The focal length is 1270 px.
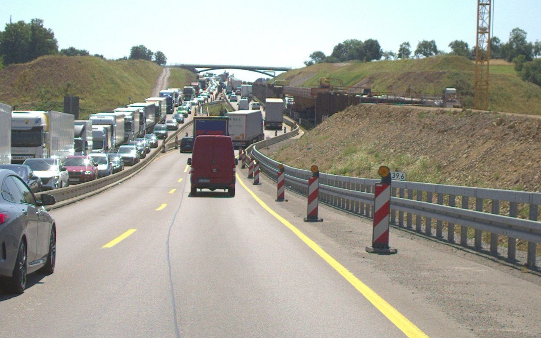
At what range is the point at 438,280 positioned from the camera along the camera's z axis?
56.7ft

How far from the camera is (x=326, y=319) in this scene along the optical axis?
42.0 feet

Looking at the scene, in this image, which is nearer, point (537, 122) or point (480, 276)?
point (480, 276)

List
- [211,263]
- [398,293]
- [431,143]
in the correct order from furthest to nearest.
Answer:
[431,143], [211,263], [398,293]

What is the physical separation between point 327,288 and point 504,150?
4341cm

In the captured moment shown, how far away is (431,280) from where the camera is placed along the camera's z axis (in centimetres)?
1734

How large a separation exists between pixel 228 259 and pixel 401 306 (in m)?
6.97

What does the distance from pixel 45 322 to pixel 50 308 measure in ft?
3.70

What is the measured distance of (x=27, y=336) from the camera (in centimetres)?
1098

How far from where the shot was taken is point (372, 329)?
11.9 meters

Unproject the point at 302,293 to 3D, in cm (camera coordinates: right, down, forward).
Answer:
(38, 148, 1524)

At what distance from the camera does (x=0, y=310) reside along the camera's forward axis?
42.9 feet

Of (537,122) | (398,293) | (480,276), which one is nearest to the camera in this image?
(398,293)

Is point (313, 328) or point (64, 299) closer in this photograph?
point (313, 328)

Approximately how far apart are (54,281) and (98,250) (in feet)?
19.7

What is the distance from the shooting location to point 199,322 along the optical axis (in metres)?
12.3

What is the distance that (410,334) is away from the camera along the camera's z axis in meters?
11.5

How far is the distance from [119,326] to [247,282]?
15.6 ft

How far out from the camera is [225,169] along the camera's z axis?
178ft

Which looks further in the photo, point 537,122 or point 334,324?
point 537,122

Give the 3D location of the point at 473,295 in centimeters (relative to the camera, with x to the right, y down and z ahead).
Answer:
(246, 152, 1550)

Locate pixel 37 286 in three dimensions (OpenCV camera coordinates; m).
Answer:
(-2.86, 1.44, 15.58)

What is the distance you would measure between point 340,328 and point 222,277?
5315mm
